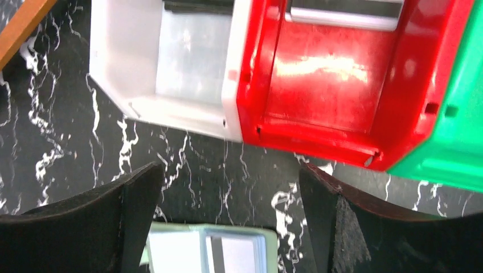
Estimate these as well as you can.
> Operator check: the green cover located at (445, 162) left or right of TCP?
The answer is right.
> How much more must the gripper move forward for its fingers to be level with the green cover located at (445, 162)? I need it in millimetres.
That'd be 12 mm.
